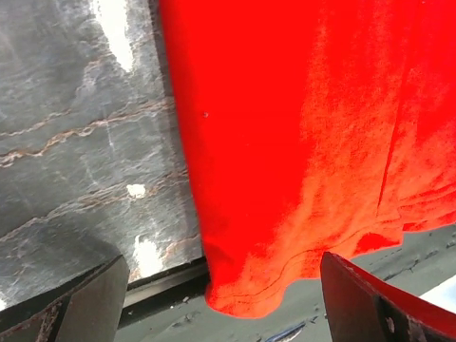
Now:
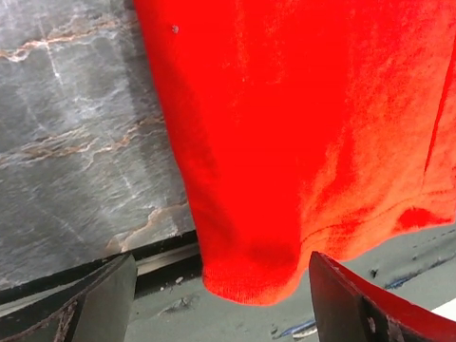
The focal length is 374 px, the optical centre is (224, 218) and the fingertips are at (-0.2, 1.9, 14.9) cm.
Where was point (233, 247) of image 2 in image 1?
[233, 270]
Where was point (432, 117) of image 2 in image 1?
[383, 165]
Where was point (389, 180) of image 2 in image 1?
[352, 213]
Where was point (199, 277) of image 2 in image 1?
[201, 296]
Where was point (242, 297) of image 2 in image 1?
[239, 312]
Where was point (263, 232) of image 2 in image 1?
[256, 258]
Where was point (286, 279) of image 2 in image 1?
[273, 295]
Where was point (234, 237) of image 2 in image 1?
[234, 263]
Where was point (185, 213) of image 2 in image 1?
[195, 244]
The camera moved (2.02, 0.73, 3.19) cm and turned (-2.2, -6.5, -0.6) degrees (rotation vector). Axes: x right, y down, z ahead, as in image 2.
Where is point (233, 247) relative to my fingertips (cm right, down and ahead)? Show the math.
Match in image 1: (233, 270)
Lens distortion: small
With the camera's turn undone = (233, 270) rotated by (2.2, 6.5, 0.6) degrees = (275, 256)
Shift in x = 275 - 233 = 42 px
Pixels from centre = 275 - 224 = 51 px
Depth = (focal length * move right - pixels from centre * move ahead) / shift = (374 * 2.02 - 51 * 3.19) / 42 = (755.48 - 162.69) / 42 = 592.79 / 42 = 14.1 cm
Right of the camera = (x - centre x) * depth / focal length = (233 - 224) * 14.1 / 374 = 0.3 cm
Down from the camera = (y - centre y) * depth / focal length = (247 - 218) * 14.1 / 374 = 1.1 cm
From the fingertips = (right, down, depth) - fingertips = (0.3, 1.1, 14.1) - (-0.2, 1.9, 14.9) = (0.5, -0.8, -0.8) cm
Is that point where the fingertips would close? maybe
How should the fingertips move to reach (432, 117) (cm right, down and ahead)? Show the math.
Match in image 1: (383, 165)
Lens distortion: small
With the camera's turn undone = (383, 165) rotated by (2.2, 6.5, 0.6) degrees = (438, 149)
Shift in y = 149 - 117 = 32 px
Pixels from centre = 149 - 218 = -69 px
Depth = (focal length * move down - pixels from centre * move ahead) / shift = (374 * 0.73 - (-69) * 3.19) / 32 = (273.02 - (-220.11)) / 32 = 493.13 / 32 = 15.4 cm
Right of the camera = (x - centre x) * depth / focal length = (432 - 224) * 15.4 / 374 = 8.6 cm
Down from the camera = (y - centre y) * depth / focal length = (117 - 218) * 15.4 / 374 = -4.2 cm
From the fingertips = (right, down, depth) - fingertips = (8.6, -4.2, 15.4) - (-0.2, 1.9, 14.9) = (8.8, -6.1, 0.5) cm
Is that point where the fingertips would close? no
